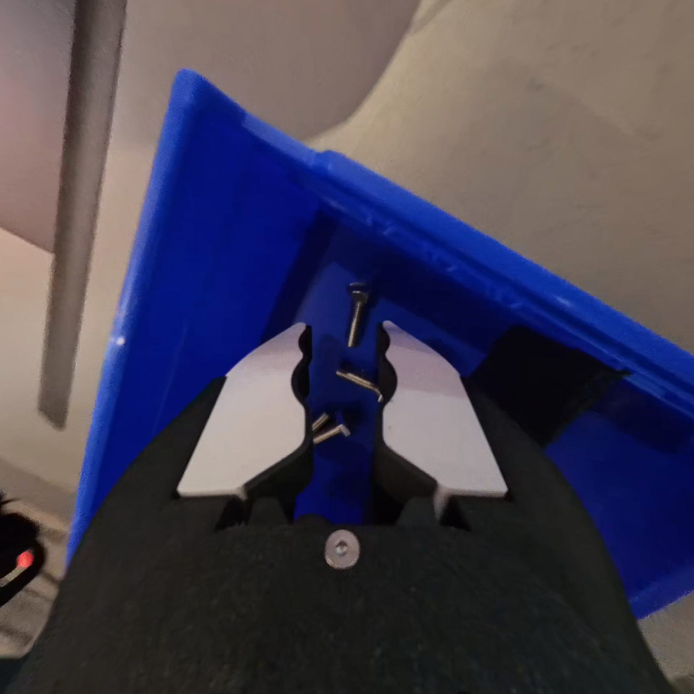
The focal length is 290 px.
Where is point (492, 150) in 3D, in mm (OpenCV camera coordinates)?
(71, -95, 142)

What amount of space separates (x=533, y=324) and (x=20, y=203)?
0.300 m

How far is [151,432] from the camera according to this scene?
128 millimetres

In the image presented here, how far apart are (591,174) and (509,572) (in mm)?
176

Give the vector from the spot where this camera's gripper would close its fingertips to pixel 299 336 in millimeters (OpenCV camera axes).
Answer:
(-17, 5, -29)

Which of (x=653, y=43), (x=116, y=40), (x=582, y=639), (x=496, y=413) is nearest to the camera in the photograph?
(x=582, y=639)

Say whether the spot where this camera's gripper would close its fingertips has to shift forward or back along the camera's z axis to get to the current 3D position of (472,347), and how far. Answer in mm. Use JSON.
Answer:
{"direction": "forward", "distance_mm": 31}

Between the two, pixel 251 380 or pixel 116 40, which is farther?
pixel 116 40

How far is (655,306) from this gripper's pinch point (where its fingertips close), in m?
0.168

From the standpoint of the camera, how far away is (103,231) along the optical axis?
0.182 metres

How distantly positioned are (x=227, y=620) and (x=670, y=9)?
24.1cm

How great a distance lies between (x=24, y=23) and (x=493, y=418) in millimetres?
284

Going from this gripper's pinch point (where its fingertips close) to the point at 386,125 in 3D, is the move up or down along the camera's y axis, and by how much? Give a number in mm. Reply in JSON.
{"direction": "up", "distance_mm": 100}

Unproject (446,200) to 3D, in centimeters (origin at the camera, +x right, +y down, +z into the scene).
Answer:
(5.2, -7.6, 15.2)

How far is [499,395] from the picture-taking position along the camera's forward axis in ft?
0.471

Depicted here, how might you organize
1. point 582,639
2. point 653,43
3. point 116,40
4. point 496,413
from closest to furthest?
1. point 582,639
2. point 496,413
3. point 653,43
4. point 116,40

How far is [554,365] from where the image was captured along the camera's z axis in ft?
0.399

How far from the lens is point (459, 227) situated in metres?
0.063

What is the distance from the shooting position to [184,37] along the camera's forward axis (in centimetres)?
14.2

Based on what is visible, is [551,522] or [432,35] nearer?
[551,522]

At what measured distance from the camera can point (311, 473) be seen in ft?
0.249

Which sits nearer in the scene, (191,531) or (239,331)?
(191,531)

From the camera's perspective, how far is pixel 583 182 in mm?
141

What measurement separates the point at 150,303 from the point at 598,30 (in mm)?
206

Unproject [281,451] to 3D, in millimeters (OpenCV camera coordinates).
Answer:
(-16, 25, 69)

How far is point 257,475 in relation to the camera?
6.4 cm

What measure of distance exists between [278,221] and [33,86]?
16.7cm
